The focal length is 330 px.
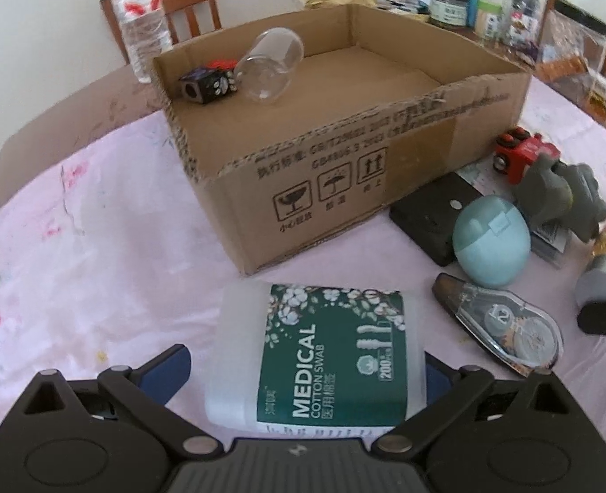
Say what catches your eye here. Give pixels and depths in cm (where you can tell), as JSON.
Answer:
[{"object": "clear tube", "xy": [268, 67]}, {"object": "open cardboard box", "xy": [345, 149], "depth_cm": 15.3}, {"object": "dark cube", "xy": [208, 87], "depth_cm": 27.8}, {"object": "cotton swab box", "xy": [324, 353], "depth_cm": 11.7}]

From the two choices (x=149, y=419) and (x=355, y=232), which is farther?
(x=355, y=232)

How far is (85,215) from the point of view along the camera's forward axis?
0.232 meters

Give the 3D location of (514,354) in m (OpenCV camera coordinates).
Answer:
(0.110, 0.053, 0.138)

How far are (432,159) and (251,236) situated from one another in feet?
0.404

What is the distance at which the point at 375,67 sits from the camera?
0.317 metres

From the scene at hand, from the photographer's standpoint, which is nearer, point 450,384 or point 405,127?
point 450,384

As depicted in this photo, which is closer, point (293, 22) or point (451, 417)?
point (451, 417)

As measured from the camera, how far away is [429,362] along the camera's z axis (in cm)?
11.1

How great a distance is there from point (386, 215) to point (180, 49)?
0.262m

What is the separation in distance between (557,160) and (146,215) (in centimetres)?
30.1

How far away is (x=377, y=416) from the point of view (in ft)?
0.339

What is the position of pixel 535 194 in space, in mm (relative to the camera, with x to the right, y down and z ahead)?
(145, -35, 167)

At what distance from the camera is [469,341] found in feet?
0.504

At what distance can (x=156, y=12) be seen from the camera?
1.066ft

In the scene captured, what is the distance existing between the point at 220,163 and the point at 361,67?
0.204 meters

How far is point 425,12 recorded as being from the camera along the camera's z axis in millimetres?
506

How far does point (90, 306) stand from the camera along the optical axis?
0.179 metres
